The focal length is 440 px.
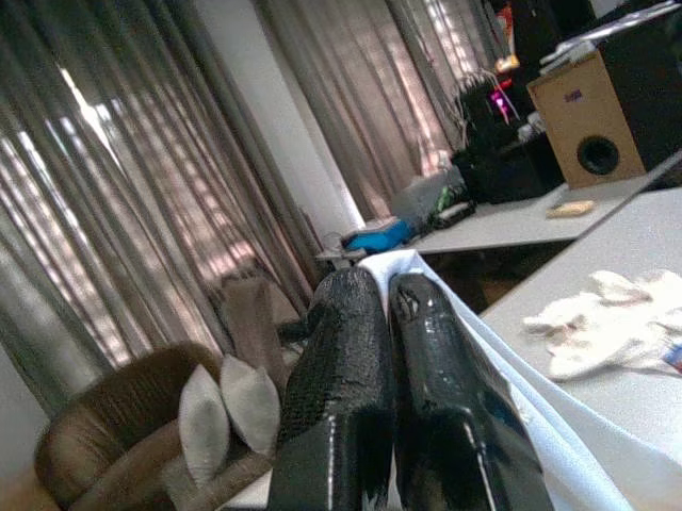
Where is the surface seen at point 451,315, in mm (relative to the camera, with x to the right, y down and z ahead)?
(18, 9, 75)

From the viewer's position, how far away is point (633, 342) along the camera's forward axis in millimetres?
522

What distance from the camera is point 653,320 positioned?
534 millimetres

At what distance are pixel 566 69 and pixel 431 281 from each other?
4.093ft

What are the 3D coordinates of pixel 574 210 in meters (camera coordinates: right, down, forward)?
(0.553, -0.123, 1.040)

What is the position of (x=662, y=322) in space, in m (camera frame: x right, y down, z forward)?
(0.383, 0.073, 0.523)

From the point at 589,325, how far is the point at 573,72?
30.65 inches

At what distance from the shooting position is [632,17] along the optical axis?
3.546ft

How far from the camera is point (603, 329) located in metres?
0.572

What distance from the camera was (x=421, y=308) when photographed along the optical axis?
0.077 meters

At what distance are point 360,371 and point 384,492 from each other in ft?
0.062

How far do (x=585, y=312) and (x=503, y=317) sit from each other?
15.5 cm

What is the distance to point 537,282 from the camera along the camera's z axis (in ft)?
2.700

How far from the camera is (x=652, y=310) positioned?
553 mm

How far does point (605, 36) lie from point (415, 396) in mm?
1272

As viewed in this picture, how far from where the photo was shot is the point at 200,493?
3.741 feet

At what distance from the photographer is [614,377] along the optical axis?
50.7cm
